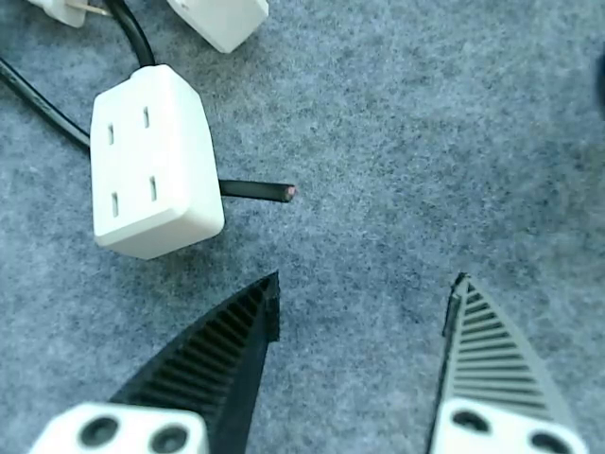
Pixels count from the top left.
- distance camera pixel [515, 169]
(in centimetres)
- 13.0 cm
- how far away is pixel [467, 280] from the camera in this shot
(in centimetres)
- 11.5 cm
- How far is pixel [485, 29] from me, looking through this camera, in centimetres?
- 13.2 cm
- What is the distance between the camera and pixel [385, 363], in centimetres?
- 12.7 cm
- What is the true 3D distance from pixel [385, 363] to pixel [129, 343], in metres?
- 0.076 m
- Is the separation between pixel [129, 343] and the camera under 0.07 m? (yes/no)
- no
